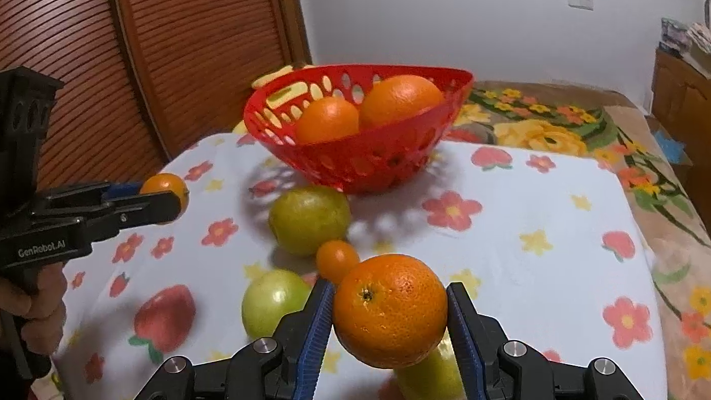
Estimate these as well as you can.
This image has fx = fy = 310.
The width across the yellow-green fruit seen at [311, 216] works out to 6.5 centimetres.
The picture puts the yellow-green fruit seen at [311, 216] at a depth of 22.8 centimetres.
A straight line from the yellow-green fruit seen at [311, 216] to the red perforated basket seen at [376, 159] would be 6.8 centimetres long.
